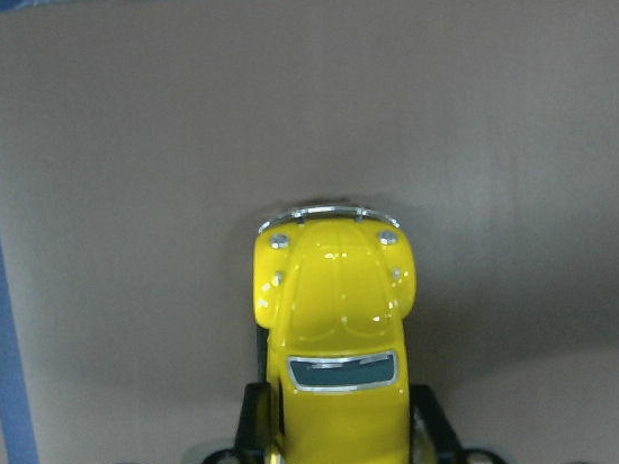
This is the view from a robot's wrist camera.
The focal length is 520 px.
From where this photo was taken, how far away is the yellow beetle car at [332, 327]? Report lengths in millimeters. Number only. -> 145
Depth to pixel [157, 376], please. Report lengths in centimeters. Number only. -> 17
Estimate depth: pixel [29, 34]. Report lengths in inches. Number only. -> 6
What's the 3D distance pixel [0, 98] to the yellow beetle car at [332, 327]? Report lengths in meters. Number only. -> 0.12
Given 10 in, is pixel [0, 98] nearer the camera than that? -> yes
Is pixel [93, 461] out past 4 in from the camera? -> yes
